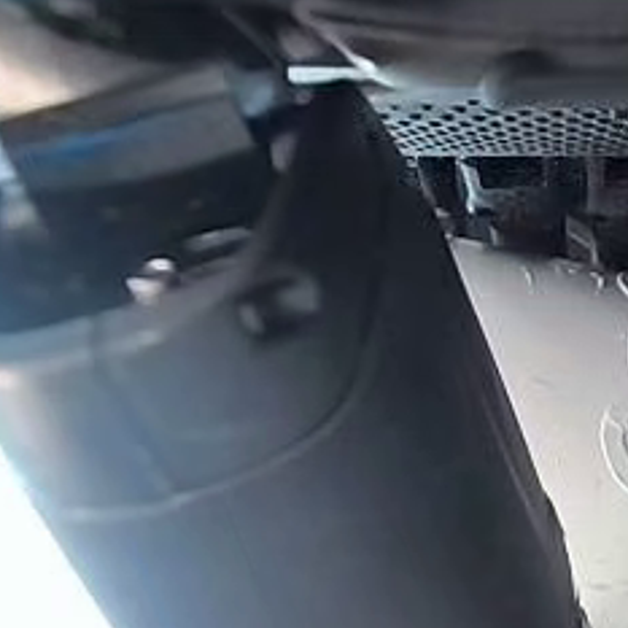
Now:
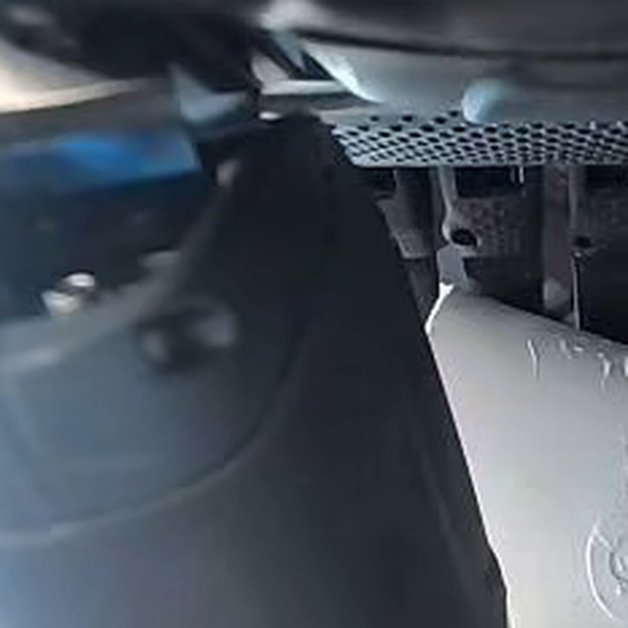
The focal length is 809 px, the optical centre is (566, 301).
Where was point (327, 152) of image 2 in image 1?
on the gripper
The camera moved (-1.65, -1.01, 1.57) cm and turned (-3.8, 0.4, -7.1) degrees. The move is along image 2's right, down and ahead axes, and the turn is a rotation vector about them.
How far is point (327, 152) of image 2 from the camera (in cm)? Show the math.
In image 1: it moves with the camera, so can't triangulate
Depth ≈ 6.2 cm
